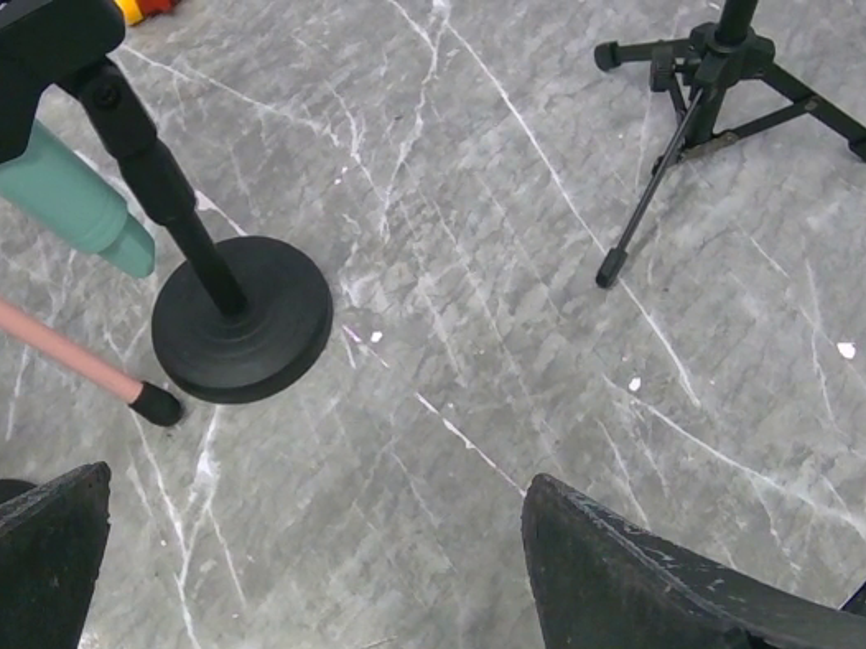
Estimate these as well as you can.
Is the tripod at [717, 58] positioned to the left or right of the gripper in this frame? Right
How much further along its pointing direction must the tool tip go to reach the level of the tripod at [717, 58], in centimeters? Approx. 27 centimeters
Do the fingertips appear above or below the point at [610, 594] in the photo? Above
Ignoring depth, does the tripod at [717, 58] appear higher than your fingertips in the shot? Yes
